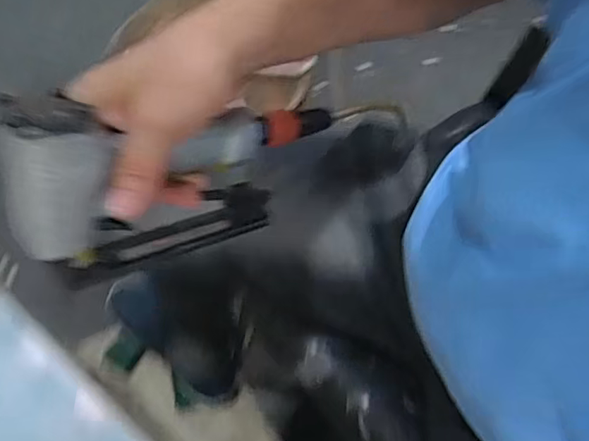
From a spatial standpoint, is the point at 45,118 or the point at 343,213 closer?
the point at 45,118

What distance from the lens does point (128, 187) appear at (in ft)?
1.063

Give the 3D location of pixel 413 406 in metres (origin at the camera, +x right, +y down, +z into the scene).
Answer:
(0.119, 0.186, 0.547)

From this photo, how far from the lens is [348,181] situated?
0.520 metres

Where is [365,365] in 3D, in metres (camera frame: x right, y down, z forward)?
(0.072, 0.148, 0.559)

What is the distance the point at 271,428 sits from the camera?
36.63 inches

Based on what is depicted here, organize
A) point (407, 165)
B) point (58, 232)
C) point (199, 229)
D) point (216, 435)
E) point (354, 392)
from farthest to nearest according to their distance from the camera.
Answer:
1. point (216, 435)
2. point (354, 392)
3. point (407, 165)
4. point (199, 229)
5. point (58, 232)

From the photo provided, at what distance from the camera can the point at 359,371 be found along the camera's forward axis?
1.843ft

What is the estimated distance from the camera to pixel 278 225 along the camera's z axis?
52.4 centimetres

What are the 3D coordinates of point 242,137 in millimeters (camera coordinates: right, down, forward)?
(-39, -61, 408)

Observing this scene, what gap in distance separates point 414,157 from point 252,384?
0.592 m

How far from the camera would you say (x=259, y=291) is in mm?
564

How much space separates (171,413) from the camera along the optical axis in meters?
0.905

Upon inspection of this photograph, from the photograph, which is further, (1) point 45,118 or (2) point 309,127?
(2) point 309,127

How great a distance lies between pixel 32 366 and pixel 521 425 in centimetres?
46.2

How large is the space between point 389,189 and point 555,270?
0.785ft

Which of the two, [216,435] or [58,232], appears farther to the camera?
[216,435]

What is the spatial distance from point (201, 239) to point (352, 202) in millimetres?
163

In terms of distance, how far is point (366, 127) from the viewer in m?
0.566

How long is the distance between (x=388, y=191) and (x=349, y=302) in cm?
11.8

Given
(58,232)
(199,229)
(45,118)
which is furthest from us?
(199,229)

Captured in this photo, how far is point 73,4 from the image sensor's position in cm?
147.9

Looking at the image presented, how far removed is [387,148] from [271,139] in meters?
0.150
